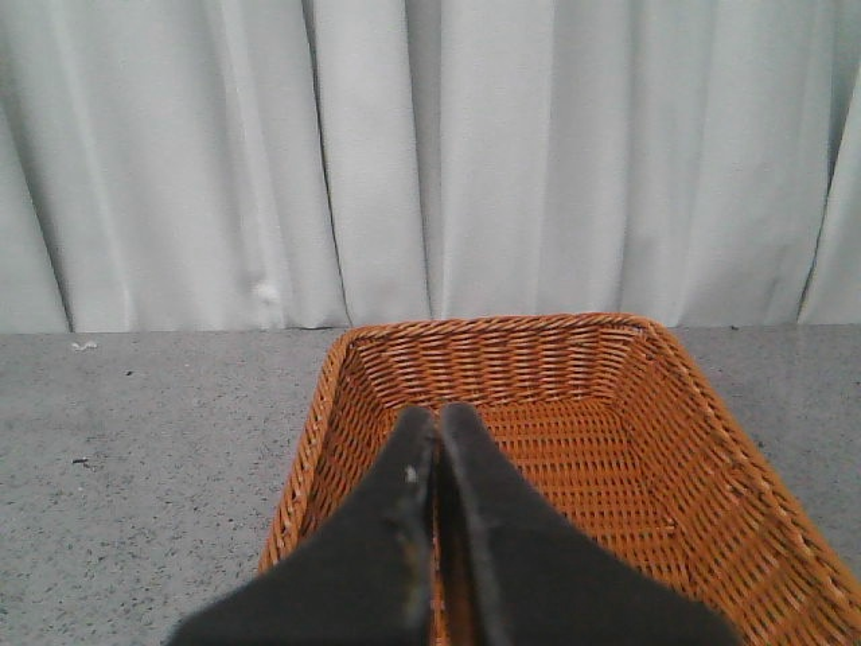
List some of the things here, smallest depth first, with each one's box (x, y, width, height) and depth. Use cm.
brown wicker basket: [260, 314, 601, 332], 46.9 cm
white curtain: [0, 0, 861, 332], 59.0 cm

